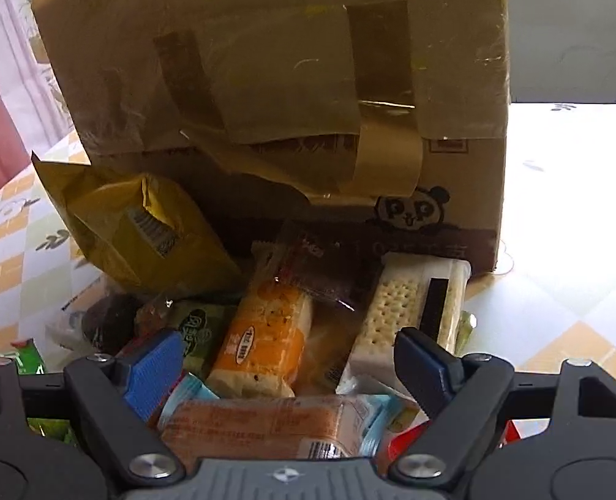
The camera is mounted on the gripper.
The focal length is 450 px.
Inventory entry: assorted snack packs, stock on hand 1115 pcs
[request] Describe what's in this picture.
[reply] A dark gripper faces a pile of packaged snacks in front of a taped cardboard box on a table with a patterned covering.
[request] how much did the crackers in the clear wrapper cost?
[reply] can't tell from the photo
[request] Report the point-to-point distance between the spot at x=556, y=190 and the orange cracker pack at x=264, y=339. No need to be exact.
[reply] Roughly 25 centimeters.
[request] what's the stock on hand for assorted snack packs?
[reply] 1115 pcs
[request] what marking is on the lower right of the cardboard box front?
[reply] a panda-like logo reading P&P
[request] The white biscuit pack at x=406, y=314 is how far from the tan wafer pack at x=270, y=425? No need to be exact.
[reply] Best guess: 9 centimeters.
